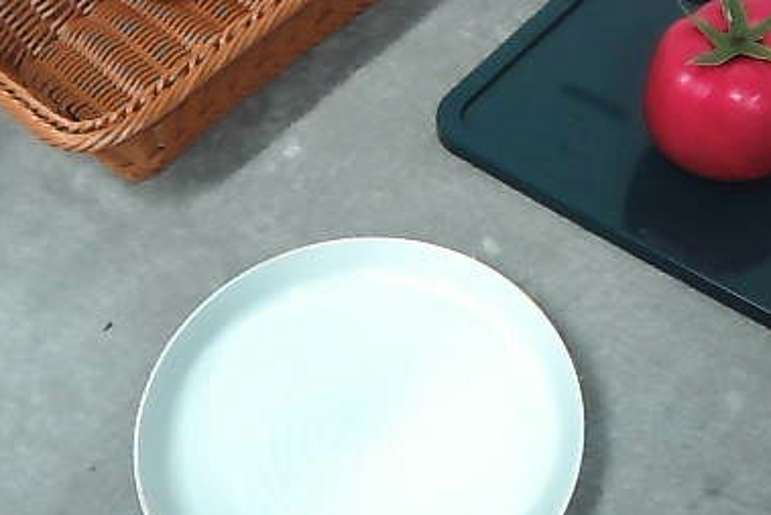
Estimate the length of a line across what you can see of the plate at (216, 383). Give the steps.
Actual size ≈ 18.6 cm
Opposite edges: (145, 390), (580, 461)
Apparent size = √((580 − 145)² + (461 − 390)²) = 441 px
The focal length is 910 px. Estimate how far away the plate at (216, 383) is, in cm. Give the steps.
Distance from the camera = focal length × actual size ÷ apparent size = 910 × 18.6 ÷ 441 = 38.4 cm
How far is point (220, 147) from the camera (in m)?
0.505
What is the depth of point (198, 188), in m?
0.492
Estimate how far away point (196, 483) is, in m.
0.392
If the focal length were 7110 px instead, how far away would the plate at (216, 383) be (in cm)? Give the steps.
Distance from the camera = focal length × actual size ÷ apparent size = 7110 × 18.6 ÷ 441 = 299.9 cm
